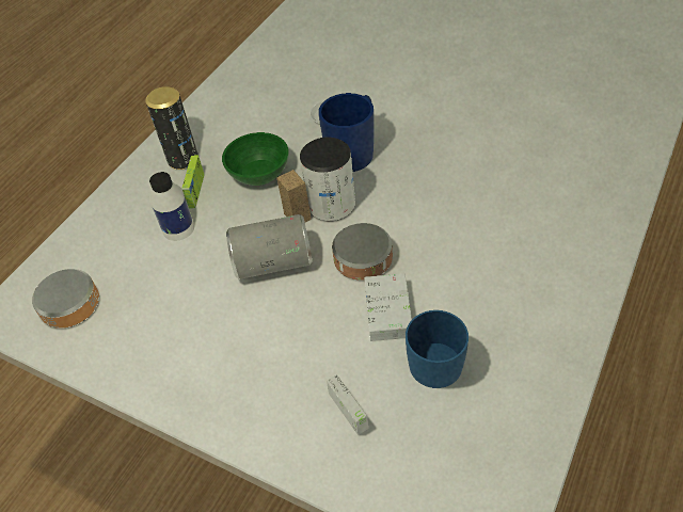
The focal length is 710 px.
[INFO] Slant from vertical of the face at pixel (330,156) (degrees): 90
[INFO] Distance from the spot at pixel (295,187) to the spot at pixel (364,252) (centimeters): 14.0
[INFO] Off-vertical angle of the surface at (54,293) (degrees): 90
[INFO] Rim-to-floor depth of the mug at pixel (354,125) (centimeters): 9.0
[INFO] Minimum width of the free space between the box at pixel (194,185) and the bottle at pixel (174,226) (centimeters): 1.9
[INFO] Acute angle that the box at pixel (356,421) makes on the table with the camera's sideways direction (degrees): 58
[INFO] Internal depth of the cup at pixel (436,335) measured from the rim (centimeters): 6.5
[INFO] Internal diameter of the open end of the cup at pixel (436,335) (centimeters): 7.1
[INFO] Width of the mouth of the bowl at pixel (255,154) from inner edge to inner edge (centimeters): 9.9
